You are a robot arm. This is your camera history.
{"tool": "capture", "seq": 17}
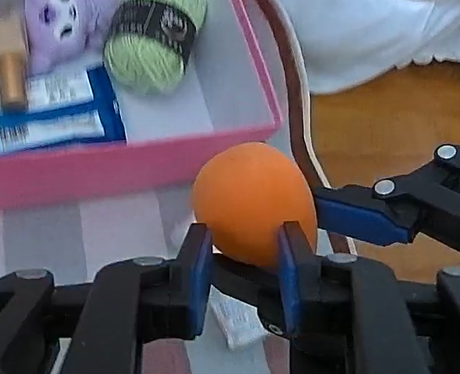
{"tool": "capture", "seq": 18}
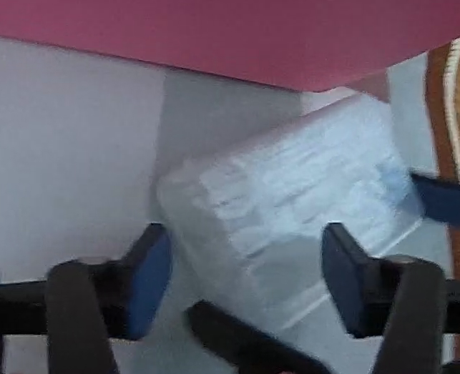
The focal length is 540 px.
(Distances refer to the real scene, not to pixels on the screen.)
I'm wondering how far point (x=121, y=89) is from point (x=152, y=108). 1.3 centimeters.
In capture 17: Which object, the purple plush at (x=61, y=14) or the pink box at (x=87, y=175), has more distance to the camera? The purple plush.
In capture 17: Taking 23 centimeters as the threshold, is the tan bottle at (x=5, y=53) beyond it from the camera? Yes.
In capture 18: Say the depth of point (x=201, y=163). 16.7 centimeters.
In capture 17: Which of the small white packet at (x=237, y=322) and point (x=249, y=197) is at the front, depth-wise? Point (x=249, y=197).
